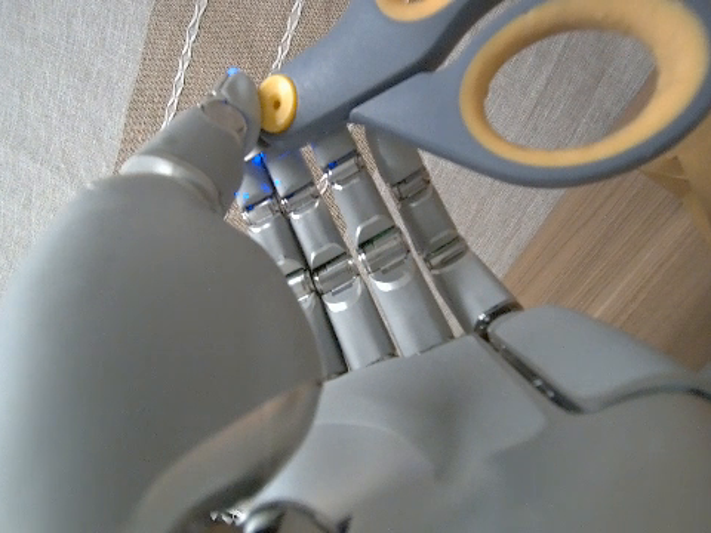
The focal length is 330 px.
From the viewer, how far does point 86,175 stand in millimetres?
438

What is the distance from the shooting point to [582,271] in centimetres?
33.9

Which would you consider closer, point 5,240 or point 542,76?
point 542,76

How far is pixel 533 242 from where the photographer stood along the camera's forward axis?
1.447 ft

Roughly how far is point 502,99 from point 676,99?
1.251 feet

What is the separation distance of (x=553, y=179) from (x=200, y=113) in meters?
0.082

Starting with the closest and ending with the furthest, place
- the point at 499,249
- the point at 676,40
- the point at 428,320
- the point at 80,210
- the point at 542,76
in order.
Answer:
the point at 80,210, the point at 676,40, the point at 428,320, the point at 542,76, the point at 499,249

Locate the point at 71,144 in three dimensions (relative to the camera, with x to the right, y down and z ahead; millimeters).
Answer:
(-388, -154, 428)

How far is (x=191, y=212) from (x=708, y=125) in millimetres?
271

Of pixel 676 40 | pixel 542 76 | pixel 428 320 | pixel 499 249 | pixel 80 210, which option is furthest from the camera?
pixel 499 249

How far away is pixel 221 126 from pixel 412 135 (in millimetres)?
48

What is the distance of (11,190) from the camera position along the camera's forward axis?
44.5cm

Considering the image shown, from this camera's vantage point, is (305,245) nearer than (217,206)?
No

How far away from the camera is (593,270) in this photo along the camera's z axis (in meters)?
0.327

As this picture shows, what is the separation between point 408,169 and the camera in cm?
11.0

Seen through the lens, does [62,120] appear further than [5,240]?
No

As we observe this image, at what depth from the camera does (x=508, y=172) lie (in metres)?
0.077

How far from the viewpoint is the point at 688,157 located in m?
0.198

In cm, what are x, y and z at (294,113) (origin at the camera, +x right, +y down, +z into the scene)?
(-1.8, -4.1, 9.5)

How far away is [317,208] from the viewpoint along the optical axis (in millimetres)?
113

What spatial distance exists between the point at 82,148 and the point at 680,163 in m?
0.610

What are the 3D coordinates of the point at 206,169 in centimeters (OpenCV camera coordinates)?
(-3.3, -2.0, 7.1)

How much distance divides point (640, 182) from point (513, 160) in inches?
13.47
